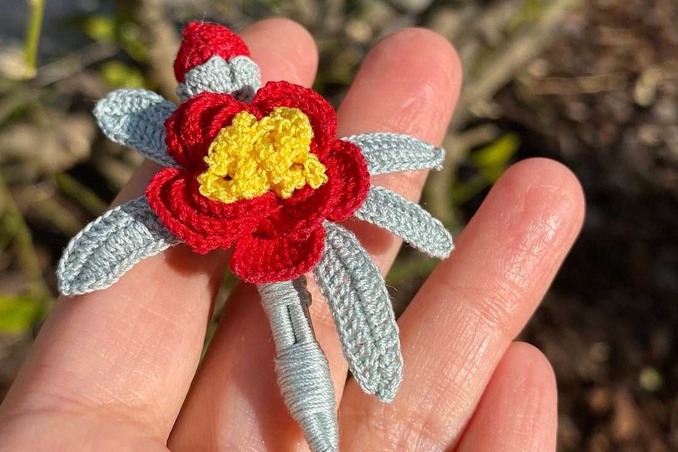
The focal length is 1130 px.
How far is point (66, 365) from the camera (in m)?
0.170
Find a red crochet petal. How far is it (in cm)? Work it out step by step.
Pixel: (202, 212)
Edges: (147, 195), (255, 226)
Size in pixels = √((255 − 147)² + (226 − 195)²) = 112 px
True size ≈ 1.7 cm
Distance = focal length × true size / size in pixels = 1130 × 1.7 / 112 = 17.2 cm
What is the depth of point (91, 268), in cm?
16.9
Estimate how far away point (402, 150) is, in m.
0.181
